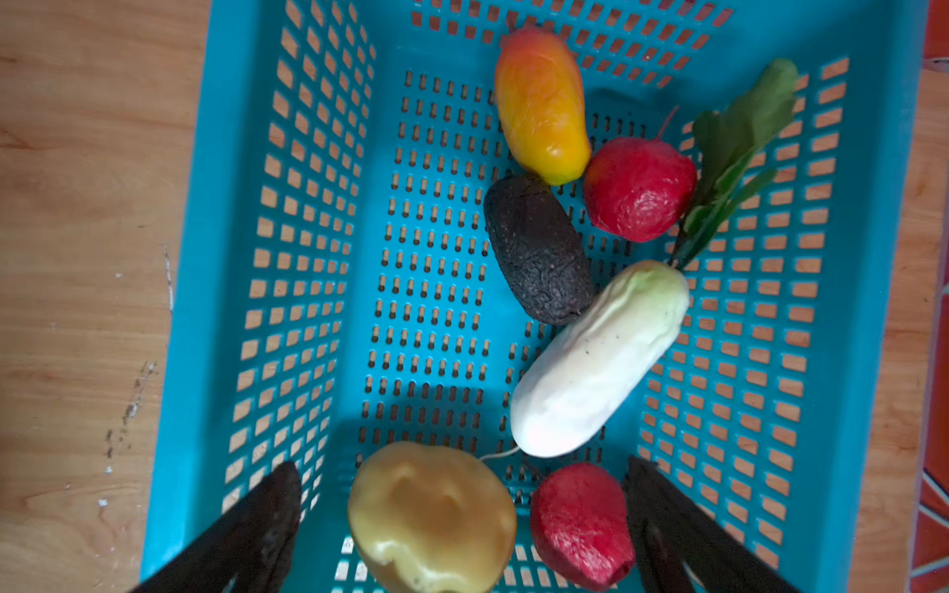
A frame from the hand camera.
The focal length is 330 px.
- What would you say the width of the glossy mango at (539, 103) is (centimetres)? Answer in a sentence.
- Edge to edge, the glossy mango at (539, 103) spans 4.6 cm.
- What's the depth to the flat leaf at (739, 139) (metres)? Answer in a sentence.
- The flat leaf at (739, 139) sits 0.164 m from the camera.
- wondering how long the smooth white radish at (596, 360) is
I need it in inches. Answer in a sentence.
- End to end, the smooth white radish at (596, 360) spans about 5.1 in.
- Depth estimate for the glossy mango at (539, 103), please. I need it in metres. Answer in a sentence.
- From the lens, the glossy mango at (539, 103) is about 0.175 m away.
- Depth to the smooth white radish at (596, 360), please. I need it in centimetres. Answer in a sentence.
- Relative to the camera, the smooth white radish at (596, 360) sits at a depth of 18.2 cm.
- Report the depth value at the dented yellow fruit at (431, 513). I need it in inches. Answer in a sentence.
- The dented yellow fruit at (431, 513) is at a depth of 6.5 in.
